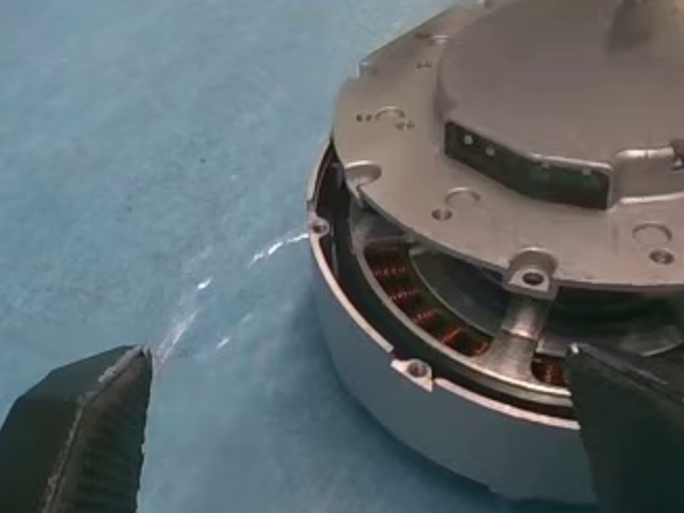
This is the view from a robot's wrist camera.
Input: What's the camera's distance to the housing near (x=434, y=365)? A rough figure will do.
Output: 13 centimeters
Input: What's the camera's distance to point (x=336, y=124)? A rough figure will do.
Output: 15 centimeters
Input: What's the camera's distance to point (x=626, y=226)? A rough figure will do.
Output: 12 centimeters
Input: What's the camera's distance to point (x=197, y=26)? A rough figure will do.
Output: 25 centimeters
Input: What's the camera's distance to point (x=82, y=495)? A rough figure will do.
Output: 7 centimeters
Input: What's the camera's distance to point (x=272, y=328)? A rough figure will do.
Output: 17 centimeters
